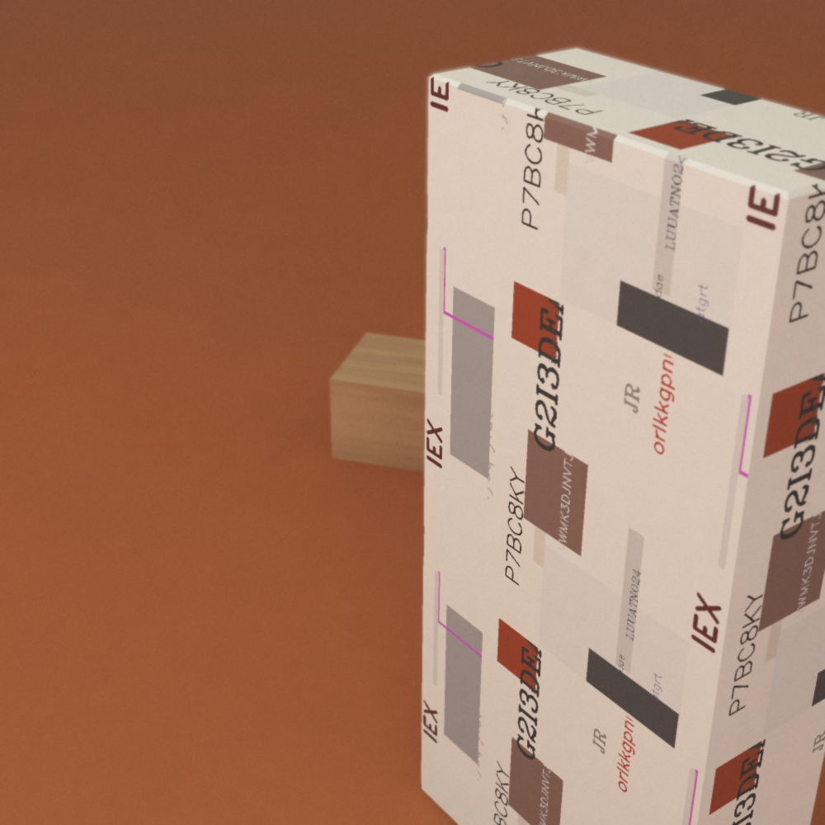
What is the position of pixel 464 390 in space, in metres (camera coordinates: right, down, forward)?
(0.011, -0.005, 0.276)

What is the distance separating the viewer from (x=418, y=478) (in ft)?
1.581

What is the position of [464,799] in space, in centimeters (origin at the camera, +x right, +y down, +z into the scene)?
(1.3, 9.5, 32.6)

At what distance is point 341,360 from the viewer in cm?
56.7

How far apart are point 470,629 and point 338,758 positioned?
7.6cm

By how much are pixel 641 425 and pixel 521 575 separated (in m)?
0.057

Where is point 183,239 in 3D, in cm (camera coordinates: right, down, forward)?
(-12.0, -9.1, 69.3)

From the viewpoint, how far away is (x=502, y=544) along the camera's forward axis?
280mm

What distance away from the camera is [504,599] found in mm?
286

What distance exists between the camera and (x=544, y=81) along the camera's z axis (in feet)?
0.823

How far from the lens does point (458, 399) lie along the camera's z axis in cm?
27.9

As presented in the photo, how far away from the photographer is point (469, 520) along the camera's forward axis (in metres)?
0.288

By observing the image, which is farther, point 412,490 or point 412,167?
point 412,167

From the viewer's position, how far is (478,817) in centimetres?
32.3

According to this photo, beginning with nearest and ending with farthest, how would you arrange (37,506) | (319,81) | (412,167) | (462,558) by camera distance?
(462,558) → (37,506) → (412,167) → (319,81)

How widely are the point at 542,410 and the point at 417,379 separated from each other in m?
0.224

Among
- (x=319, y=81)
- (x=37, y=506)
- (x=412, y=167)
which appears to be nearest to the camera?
(x=37, y=506)

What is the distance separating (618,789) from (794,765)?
0.118 feet

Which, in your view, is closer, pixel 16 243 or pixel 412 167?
pixel 16 243

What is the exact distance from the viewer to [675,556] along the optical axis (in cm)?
23.7

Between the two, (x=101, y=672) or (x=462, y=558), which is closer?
(x=462, y=558)

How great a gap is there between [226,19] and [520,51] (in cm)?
27.8

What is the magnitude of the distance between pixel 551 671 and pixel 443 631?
39mm
